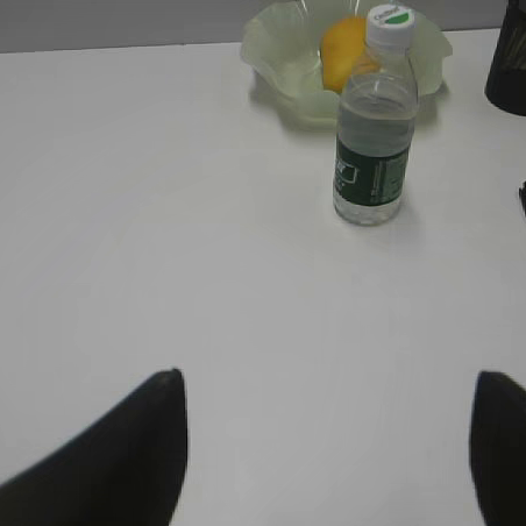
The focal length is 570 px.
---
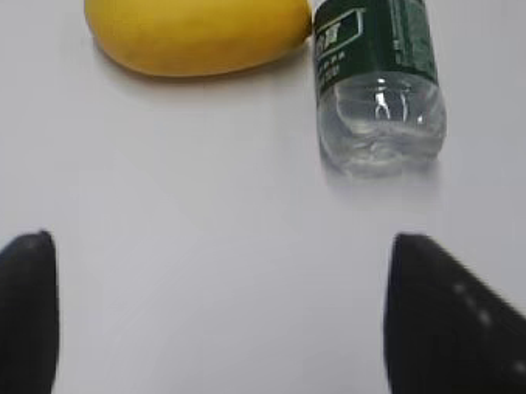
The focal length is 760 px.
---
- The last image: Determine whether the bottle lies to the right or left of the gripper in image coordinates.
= right
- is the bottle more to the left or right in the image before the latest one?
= right
